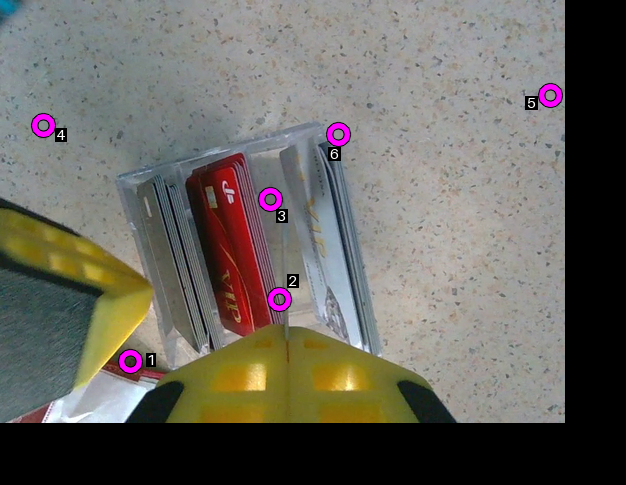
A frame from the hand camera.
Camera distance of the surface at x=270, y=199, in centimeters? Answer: about 20.7 cm
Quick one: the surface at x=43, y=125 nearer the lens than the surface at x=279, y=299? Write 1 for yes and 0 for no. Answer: 0
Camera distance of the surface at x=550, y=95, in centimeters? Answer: about 18.9 cm
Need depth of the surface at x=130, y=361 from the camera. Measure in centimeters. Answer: about 22.7 cm
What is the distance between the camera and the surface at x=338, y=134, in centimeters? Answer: about 19.9 cm
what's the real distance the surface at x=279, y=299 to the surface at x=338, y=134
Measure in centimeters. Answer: about 10.1 cm
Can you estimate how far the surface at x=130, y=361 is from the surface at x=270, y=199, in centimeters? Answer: about 14.2 cm
